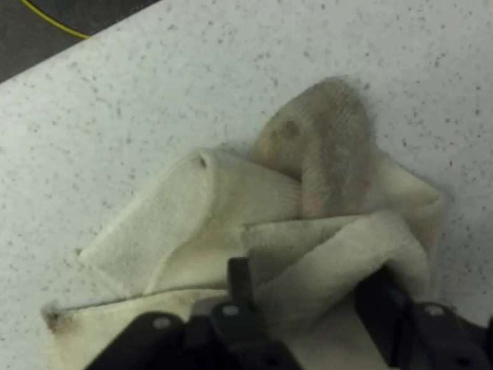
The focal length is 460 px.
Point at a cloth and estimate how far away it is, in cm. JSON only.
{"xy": [319, 210], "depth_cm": 18.1}
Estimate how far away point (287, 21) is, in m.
0.20
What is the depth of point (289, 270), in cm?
16.4
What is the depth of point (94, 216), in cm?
20.8
